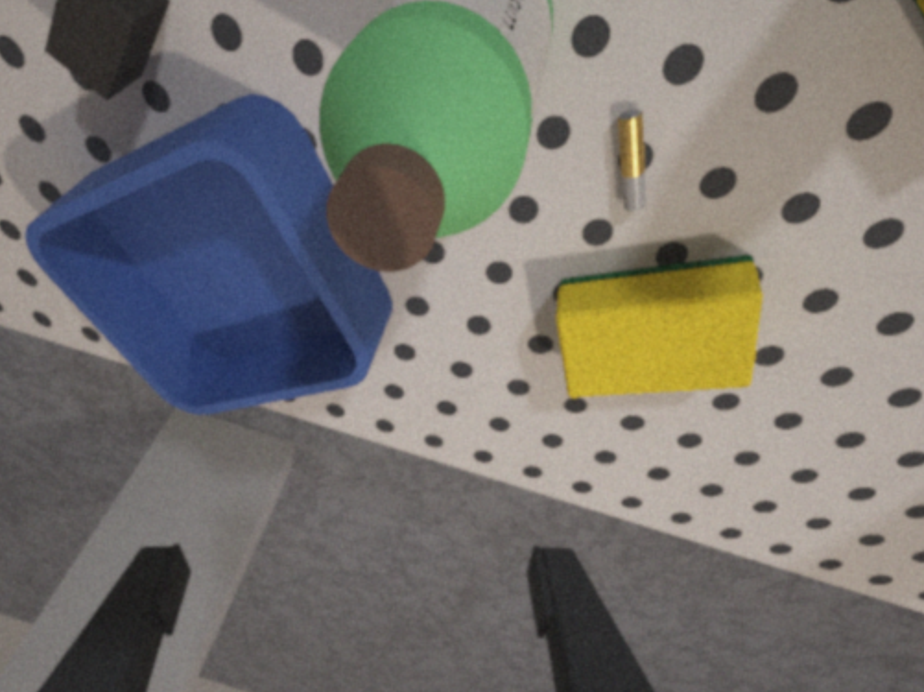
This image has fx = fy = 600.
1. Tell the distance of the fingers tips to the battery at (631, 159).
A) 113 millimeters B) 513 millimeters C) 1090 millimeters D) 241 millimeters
D) 241 millimeters
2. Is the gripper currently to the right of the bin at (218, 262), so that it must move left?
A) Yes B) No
A) Yes
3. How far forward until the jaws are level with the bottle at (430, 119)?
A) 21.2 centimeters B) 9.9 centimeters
B) 9.9 centimeters
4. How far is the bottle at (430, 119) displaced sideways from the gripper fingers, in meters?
0.017 meters right
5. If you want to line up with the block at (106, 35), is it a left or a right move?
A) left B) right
A) left
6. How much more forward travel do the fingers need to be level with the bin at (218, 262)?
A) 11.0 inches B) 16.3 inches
A) 11.0 inches
